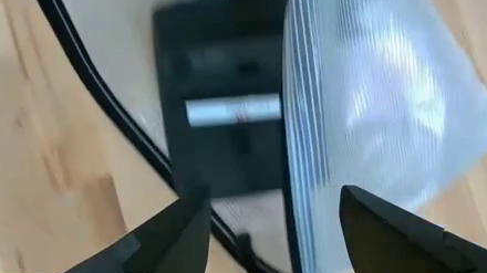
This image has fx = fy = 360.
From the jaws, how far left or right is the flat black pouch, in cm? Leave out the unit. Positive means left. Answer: 2.6
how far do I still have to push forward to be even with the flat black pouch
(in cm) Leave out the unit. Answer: 15.7
